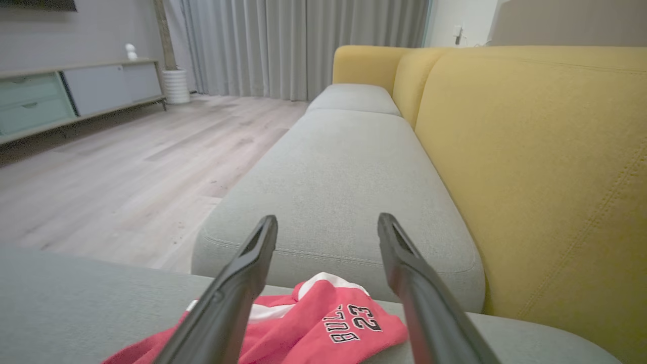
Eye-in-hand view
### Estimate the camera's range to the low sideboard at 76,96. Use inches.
About 66.1 inches

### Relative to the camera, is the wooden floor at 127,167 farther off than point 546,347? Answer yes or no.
Yes

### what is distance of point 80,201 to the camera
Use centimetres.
About 111.4 centimetres

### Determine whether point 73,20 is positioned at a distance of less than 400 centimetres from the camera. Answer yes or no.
Yes

